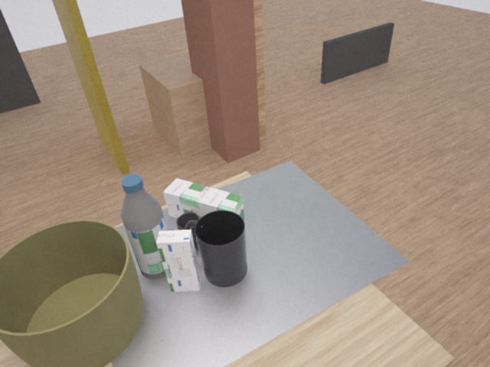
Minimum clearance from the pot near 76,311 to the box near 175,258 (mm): 38 mm
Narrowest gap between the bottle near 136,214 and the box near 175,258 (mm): 16 mm
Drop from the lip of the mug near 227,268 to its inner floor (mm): 100 mm
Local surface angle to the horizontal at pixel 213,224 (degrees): 89 degrees
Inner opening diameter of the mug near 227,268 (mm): 77 mm
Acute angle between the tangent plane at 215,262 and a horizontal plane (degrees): 89 degrees
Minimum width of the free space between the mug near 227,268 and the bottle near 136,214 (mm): 29 mm
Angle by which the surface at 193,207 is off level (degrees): 90 degrees
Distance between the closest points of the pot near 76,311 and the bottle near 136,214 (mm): 14 mm
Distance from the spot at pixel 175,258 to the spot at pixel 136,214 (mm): 87 mm
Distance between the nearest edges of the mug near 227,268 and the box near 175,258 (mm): 6 mm
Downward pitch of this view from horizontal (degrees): 38 degrees
